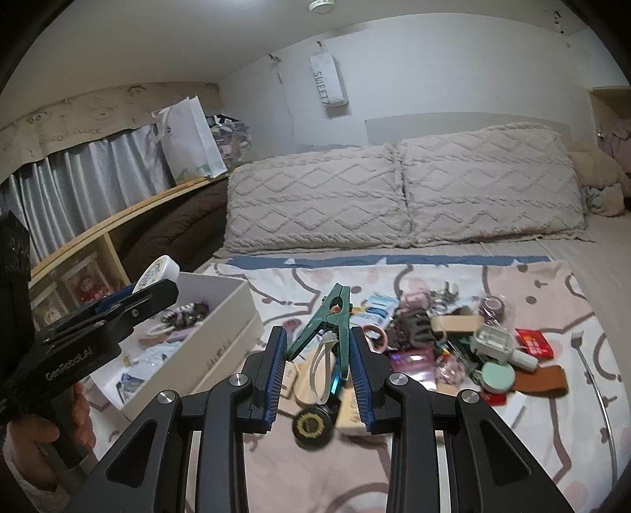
How far back from the lens is the tape measure @ (158, 272), in cm?
14.9 cm
Which one is more in the foreground, the white box @ (221, 343) or the point at (401, 85)?
the white box @ (221, 343)
Tell me the distance between the gold emblem @ (314, 424) and the green clothespin @ (331, 320). Report lengths in cm.
19.5 cm
